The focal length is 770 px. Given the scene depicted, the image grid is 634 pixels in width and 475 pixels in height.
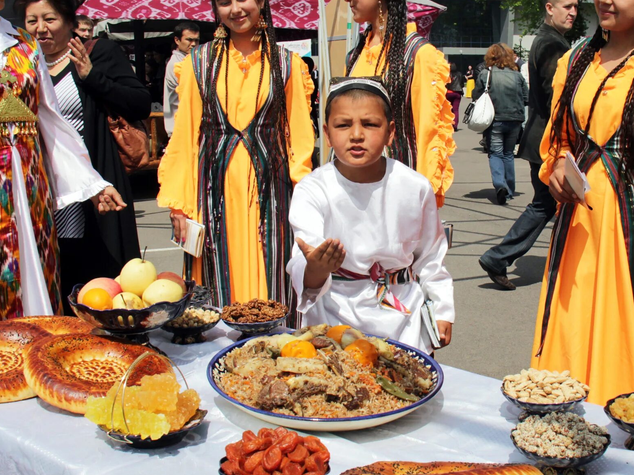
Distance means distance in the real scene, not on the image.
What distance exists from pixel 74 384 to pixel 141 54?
411 inches

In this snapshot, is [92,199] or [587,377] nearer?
[587,377]

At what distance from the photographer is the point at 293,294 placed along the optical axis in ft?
11.9

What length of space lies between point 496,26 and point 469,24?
2015mm

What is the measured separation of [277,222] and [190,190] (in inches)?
17.4

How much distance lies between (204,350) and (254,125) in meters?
1.40

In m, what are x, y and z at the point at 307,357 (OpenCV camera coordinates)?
(-0.02, 0.30, 1.94)

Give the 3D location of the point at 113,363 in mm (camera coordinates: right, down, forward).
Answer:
(-552, 346, 2155)

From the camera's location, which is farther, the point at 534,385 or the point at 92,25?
the point at 92,25

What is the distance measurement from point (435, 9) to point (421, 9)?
22 centimetres

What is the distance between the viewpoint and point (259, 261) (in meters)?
3.61

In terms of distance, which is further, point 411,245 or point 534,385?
point 411,245

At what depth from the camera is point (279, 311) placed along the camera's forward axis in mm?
2490

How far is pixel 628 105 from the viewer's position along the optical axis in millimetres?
2621

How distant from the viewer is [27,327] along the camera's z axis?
245 cm

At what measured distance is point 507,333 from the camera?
5.17 meters

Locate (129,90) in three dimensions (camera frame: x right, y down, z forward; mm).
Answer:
(-1106, -871, 4687)

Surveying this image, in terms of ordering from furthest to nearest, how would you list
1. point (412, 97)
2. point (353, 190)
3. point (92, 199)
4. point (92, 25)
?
1. point (92, 25)
2. point (92, 199)
3. point (412, 97)
4. point (353, 190)

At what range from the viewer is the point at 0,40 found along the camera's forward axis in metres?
3.31

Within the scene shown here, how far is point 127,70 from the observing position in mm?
4842

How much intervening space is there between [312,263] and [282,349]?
0.34 meters

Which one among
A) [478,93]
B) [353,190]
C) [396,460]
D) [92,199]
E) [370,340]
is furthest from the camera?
[478,93]

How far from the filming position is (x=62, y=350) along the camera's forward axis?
2.16m
